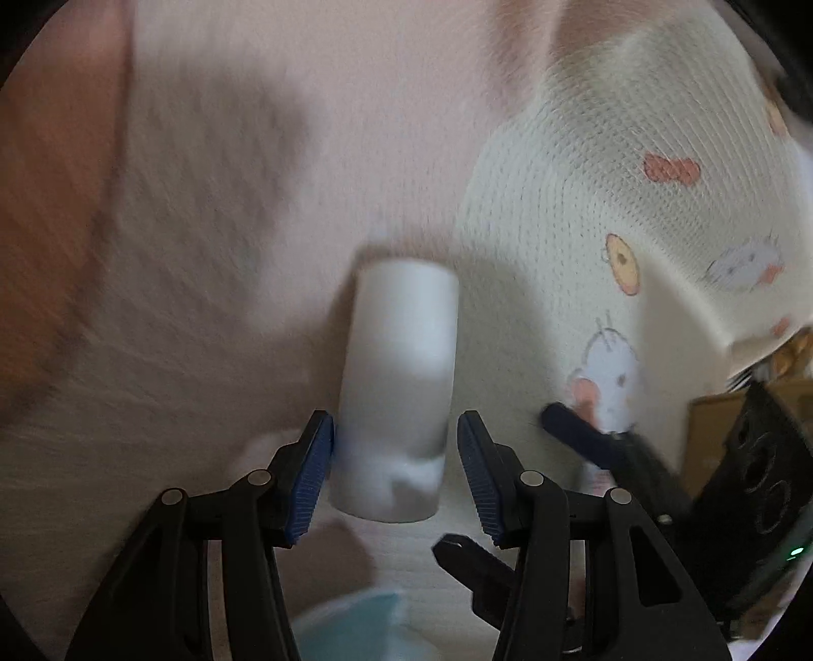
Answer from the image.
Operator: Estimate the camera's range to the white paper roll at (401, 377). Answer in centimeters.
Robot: Approximately 12 cm.
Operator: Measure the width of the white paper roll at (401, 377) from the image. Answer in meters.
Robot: About 0.05 m across.
